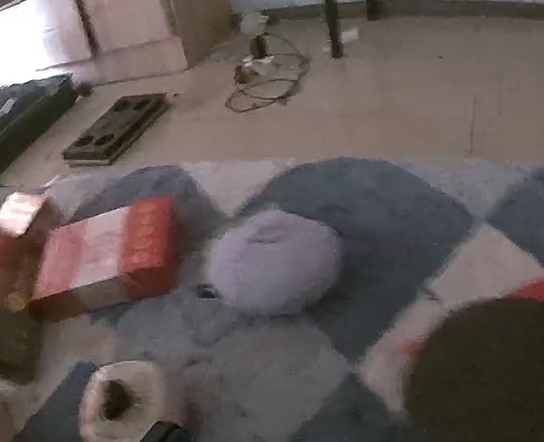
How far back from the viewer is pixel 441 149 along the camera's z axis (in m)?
1.001

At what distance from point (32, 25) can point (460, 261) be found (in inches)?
73.98

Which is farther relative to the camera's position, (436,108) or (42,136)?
(42,136)

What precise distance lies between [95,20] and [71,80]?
0.713 ft

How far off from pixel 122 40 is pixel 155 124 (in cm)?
44.3

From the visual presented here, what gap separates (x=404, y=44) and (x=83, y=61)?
1.072 m

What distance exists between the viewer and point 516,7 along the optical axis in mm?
1410

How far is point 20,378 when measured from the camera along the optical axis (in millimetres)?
243

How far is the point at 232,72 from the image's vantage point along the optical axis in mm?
1495

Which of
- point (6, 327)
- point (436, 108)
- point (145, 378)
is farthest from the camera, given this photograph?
point (436, 108)

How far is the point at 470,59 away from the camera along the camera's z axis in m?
1.266

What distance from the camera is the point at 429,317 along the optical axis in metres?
0.193

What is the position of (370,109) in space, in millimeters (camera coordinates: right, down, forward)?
(217, -260, 1170)

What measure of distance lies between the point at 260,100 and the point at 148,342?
1144 millimetres

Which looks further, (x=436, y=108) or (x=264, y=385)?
(x=436, y=108)

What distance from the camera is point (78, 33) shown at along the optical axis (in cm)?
161.3

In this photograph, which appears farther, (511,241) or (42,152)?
(42,152)

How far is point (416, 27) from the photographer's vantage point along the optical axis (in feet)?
4.837

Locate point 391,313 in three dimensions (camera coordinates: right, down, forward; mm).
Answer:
(47, 37, 201)

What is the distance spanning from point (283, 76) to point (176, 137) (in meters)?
0.341

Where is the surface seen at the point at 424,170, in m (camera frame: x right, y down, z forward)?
(0.077, -0.026, 0.257)

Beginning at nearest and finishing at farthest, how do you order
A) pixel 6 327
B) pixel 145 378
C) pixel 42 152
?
pixel 145 378 < pixel 6 327 < pixel 42 152

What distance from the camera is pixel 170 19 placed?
1.506 metres
